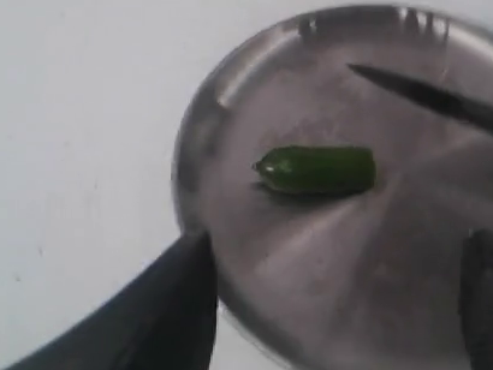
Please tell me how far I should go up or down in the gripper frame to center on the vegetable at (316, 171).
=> 6.2cm down
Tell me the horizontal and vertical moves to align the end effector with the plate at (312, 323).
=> 1.1cm left / 11.8cm down
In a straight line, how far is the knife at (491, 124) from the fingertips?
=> 25.7cm
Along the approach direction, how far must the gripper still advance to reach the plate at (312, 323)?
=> 12.6cm
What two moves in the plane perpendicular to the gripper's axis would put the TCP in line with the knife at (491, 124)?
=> 9.4cm right / 5.9cm down
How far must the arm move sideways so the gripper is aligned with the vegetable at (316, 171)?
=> 1.0cm left
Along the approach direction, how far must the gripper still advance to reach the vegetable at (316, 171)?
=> 17.4cm
